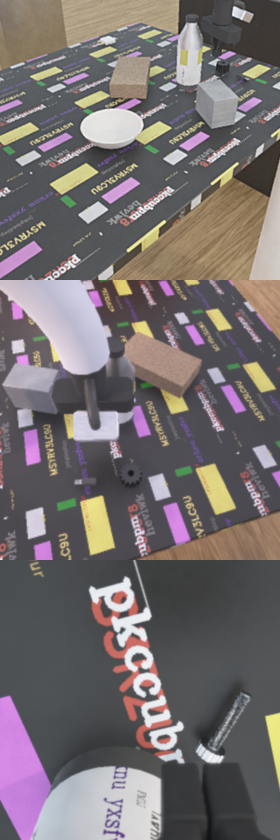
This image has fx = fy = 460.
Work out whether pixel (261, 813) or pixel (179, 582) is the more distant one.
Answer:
pixel (261, 813)
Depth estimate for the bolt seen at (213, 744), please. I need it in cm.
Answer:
17.7
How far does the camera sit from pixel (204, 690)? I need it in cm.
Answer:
17.6
